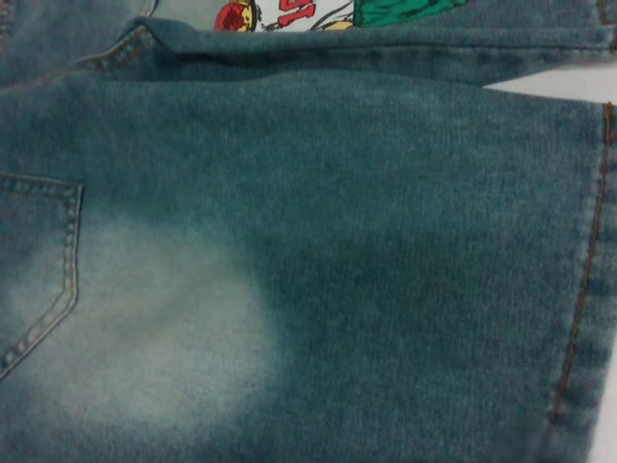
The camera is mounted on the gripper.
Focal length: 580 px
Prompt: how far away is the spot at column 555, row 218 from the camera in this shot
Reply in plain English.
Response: Measured from the camera, the spot at column 555, row 218 is 22.7 centimeters away.

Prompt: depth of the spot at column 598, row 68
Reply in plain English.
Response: The z-distance from the camera to the spot at column 598, row 68 is 24.1 centimeters.

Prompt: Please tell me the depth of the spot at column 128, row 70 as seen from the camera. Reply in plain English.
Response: The estimated depth of the spot at column 128, row 70 from the camera is 31.9 centimeters.

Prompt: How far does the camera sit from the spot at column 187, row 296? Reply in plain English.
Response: The estimated depth of the spot at column 187, row 296 from the camera is 27.2 centimeters.

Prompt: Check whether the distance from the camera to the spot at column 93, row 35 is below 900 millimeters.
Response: Yes

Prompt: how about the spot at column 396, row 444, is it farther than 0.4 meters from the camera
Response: No

